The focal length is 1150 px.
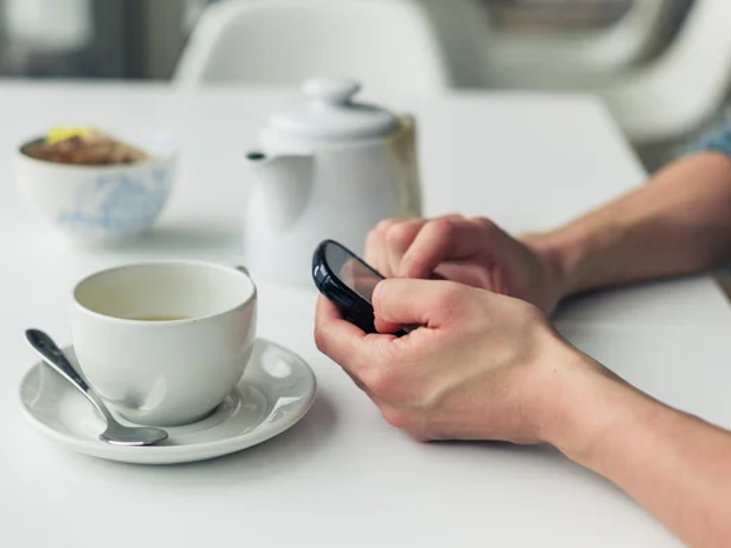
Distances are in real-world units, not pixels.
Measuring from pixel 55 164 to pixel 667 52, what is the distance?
263 cm

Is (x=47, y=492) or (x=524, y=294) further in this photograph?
(x=524, y=294)

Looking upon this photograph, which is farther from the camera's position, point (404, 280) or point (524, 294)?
point (524, 294)

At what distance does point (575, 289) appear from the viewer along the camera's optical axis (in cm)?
89

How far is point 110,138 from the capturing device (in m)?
1.02

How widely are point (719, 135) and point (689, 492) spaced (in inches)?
24.6

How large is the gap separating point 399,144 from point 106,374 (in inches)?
14.9

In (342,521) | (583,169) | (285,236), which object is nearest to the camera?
(342,521)

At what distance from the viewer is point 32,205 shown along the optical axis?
0.96 metres

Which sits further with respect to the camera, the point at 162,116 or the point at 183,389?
the point at 162,116

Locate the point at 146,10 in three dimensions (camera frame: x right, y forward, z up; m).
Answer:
(-0.63, 3.29, 0.76)

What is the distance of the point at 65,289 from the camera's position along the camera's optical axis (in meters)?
0.88

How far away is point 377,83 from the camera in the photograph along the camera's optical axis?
6.28 ft

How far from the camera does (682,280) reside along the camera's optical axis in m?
0.95

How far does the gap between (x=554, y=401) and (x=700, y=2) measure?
92.9 inches

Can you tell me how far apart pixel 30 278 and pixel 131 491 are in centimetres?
35

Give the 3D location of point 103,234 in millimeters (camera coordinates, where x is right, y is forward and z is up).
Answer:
(-220, 963, 33)

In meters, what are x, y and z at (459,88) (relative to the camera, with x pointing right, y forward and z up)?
(0.24, 2.99, 0.48)

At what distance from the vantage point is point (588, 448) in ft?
1.96

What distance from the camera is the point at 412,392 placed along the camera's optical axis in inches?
25.1

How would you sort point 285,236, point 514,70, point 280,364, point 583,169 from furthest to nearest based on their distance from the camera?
point 514,70 → point 583,169 → point 285,236 → point 280,364

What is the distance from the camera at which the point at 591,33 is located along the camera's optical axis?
386 centimetres

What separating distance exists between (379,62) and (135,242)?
1010mm
